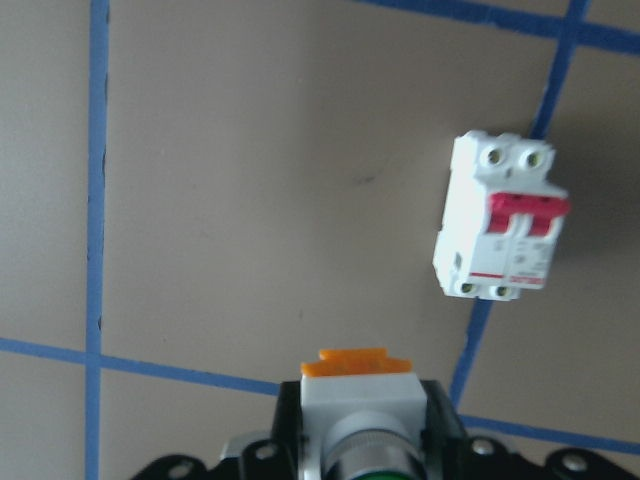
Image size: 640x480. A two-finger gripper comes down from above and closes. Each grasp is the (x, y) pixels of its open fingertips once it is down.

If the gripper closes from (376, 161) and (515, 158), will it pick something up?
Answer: No

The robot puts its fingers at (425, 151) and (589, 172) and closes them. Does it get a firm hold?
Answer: Yes

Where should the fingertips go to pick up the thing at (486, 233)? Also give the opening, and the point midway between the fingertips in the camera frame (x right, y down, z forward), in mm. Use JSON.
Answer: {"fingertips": [[410, 229], [582, 215]], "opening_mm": 88, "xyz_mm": [88, -8, 240]}

